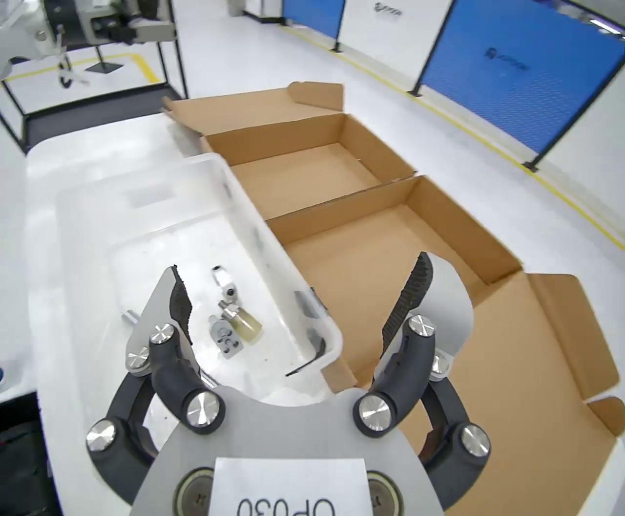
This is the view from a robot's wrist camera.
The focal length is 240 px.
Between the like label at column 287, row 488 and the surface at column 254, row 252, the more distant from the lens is the surface at column 254, row 252.
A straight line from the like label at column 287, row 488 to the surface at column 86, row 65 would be 308.2 cm long.
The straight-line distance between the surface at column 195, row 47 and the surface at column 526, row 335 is 352.5 cm.
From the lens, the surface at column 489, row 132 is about 226.9 cm away.
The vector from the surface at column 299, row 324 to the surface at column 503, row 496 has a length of 28.6 cm.
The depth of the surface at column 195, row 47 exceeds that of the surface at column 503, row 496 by 214.8 cm.
